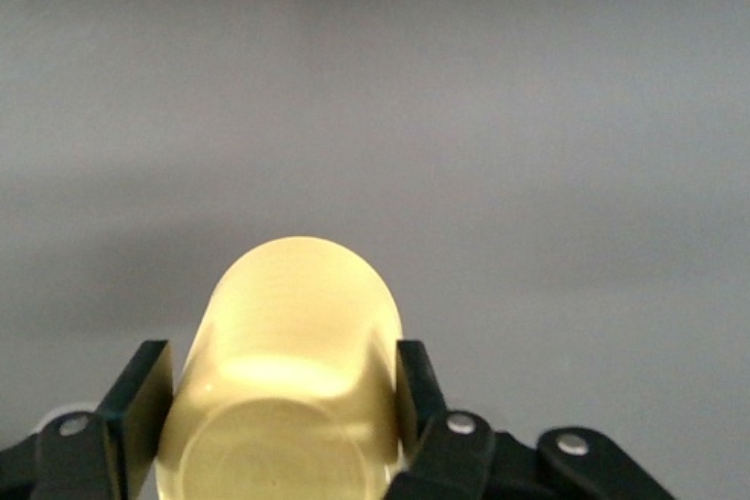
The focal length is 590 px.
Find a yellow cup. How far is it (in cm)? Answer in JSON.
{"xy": [279, 439], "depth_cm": 12.2}
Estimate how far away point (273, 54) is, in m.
0.432
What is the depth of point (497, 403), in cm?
49.5
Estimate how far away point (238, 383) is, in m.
0.124
